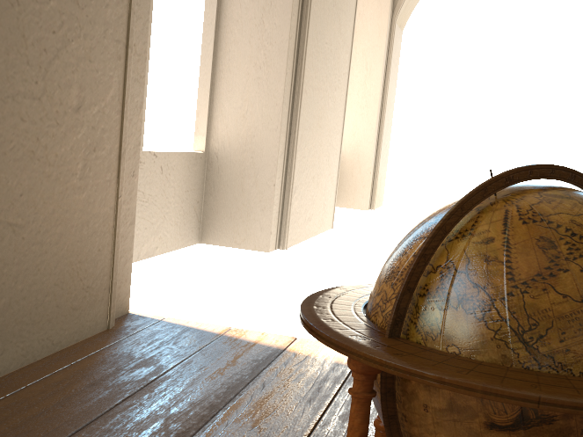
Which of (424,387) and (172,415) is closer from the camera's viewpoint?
(424,387)

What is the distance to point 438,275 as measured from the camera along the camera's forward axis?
188cm

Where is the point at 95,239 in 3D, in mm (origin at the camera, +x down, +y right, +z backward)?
(139, -1264, -5110)

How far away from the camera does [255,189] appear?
9.63 m

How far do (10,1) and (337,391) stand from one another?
8.92 feet

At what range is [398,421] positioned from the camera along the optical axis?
1.94 metres

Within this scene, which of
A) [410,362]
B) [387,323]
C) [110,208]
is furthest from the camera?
[110,208]

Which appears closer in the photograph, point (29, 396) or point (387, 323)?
point (387, 323)

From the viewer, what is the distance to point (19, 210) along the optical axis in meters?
4.26

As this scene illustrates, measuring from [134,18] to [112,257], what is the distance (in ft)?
5.26

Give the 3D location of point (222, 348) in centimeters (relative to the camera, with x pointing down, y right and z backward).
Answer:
(87, -46, -520)

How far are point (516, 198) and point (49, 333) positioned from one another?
3.47 metres

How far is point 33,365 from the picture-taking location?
4501mm

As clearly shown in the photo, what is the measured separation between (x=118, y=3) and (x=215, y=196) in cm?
483

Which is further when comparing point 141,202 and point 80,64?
point 141,202

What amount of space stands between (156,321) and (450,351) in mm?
4214

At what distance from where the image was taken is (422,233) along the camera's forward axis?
2.04m

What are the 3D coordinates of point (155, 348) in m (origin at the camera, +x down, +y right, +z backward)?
(0.84, -0.88, -5.05)

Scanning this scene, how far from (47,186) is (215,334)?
168 centimetres

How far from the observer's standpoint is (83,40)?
4.70m

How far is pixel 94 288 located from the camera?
5174 mm

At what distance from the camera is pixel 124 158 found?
5380 millimetres

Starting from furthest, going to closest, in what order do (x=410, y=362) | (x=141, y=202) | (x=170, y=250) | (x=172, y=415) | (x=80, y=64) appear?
(x=170, y=250) > (x=141, y=202) > (x=80, y=64) > (x=172, y=415) > (x=410, y=362)
